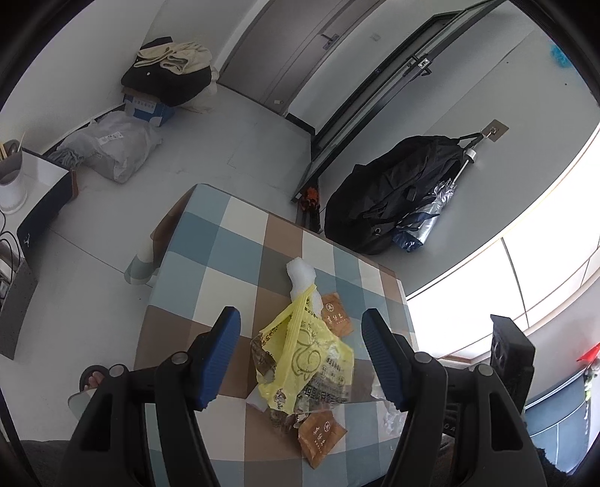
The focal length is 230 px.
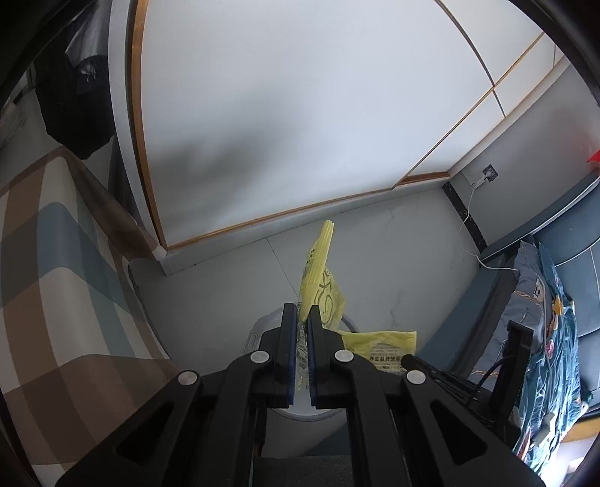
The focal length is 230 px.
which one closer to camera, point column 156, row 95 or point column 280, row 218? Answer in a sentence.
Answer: Looking at point column 156, row 95 and point column 280, row 218, what sits nearer the lens is point column 156, row 95.
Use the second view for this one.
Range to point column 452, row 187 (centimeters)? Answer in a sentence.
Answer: The distance from the camera to point column 452, row 187 is 121.2 cm.
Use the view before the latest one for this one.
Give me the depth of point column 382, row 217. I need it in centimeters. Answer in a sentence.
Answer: Relative to the camera, point column 382, row 217 sits at a depth of 56.9 cm.
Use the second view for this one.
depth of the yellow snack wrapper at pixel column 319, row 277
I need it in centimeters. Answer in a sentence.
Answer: From where the picture was taken, the yellow snack wrapper at pixel column 319, row 277 is about 13.2 cm away.
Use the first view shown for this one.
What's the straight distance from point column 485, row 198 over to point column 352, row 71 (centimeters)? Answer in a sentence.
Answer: distance from point column 485, row 198 to point column 352, row 71 is roughly 212.1 cm
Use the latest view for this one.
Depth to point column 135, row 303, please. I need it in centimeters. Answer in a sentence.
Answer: Seen from the camera, point column 135, row 303 lies at a depth of 28.0 cm.
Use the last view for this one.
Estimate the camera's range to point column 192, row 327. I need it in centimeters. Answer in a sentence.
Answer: Point column 192, row 327 sits 49.6 cm from the camera.
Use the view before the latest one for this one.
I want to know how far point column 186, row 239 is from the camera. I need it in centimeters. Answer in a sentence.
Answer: From where the picture was taken, point column 186, row 239 is about 23.6 cm away.
